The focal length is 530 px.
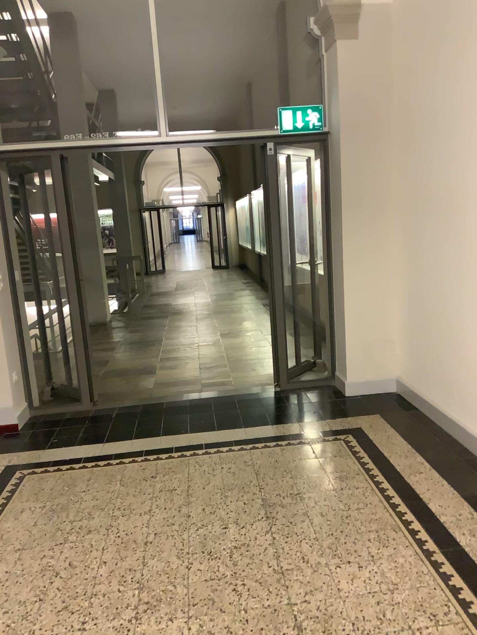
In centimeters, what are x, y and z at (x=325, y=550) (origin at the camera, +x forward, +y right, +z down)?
(236, 39, 108)

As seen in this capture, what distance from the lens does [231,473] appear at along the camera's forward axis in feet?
10.4

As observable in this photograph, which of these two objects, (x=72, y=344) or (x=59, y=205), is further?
(x=72, y=344)

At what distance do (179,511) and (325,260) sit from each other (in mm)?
2701

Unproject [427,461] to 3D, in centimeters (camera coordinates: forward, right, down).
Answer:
(312, 112, 89)

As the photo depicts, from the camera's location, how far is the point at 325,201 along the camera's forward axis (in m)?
4.51

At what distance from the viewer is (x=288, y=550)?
2.38m

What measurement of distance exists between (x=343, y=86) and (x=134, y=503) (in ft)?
11.0

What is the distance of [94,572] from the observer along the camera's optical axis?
91.3 inches

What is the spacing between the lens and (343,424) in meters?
3.78

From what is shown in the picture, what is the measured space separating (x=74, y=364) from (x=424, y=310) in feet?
10.1

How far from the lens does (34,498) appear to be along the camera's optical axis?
2992 millimetres

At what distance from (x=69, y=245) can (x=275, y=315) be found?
71.5 inches

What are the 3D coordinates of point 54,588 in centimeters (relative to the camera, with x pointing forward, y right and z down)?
(225, -78, 118)

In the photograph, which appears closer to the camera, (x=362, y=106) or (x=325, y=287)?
(x=362, y=106)

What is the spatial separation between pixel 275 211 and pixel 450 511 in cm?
274

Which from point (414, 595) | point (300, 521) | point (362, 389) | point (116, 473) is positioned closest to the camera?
point (414, 595)

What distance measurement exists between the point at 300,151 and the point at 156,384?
8.20ft

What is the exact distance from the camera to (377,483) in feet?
9.56

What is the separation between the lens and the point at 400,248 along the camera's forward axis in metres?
4.20

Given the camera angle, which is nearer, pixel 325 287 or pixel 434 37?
pixel 434 37

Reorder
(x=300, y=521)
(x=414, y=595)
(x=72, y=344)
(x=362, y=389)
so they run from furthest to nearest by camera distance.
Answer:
(x=72, y=344) > (x=362, y=389) > (x=300, y=521) > (x=414, y=595)

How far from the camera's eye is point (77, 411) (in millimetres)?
4387
